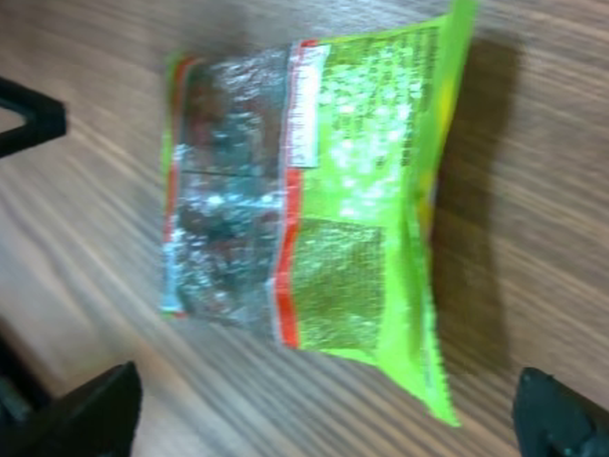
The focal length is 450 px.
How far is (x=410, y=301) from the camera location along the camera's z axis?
158 mm

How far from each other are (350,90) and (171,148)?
0.103 meters

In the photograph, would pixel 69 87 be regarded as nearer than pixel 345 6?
No

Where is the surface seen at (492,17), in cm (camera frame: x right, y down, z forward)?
(6.7, -7.5, 15.5)

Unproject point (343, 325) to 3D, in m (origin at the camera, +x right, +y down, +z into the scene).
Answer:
(0.016, 0.039, 0.180)

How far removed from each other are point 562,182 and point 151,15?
0.227 meters

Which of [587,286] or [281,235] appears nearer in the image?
[587,286]

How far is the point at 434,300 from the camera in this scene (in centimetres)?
17.9

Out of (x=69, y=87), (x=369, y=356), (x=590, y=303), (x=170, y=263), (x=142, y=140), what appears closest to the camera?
(x=590, y=303)

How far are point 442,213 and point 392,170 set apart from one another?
32mm

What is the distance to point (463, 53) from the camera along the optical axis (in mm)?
148

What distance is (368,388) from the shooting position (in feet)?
0.658

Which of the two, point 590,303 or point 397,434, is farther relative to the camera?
point 397,434

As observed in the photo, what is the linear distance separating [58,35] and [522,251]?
316 millimetres

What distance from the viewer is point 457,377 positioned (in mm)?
177

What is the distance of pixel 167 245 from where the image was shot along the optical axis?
0.229m

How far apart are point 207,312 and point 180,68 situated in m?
0.120

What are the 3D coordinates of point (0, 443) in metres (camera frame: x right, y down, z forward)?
(-0.042, 0.030, 0.064)

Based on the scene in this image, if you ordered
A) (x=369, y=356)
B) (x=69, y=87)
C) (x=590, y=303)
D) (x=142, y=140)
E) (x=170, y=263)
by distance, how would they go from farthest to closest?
1. (x=69, y=87)
2. (x=142, y=140)
3. (x=170, y=263)
4. (x=369, y=356)
5. (x=590, y=303)

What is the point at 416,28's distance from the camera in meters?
0.154

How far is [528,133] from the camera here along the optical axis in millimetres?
153

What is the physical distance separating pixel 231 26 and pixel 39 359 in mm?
307

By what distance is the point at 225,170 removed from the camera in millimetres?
204
